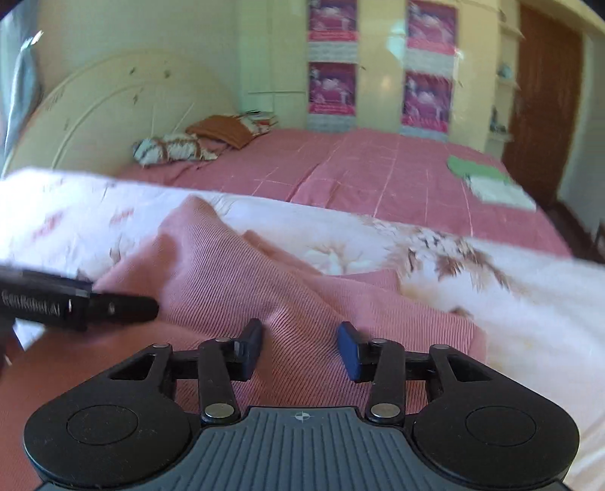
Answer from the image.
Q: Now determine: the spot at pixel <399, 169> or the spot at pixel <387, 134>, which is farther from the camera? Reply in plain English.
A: It would be the spot at pixel <387, 134>.
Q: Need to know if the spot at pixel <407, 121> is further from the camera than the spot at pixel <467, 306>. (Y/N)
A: Y
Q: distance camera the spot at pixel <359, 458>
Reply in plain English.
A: I'd say 4.5 cm.
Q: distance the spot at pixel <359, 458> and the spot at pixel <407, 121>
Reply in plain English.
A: ~225.5 cm
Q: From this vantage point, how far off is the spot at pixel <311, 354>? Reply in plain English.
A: The depth is 12.8 cm.
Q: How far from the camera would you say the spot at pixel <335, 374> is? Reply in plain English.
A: Approximately 12.3 cm.
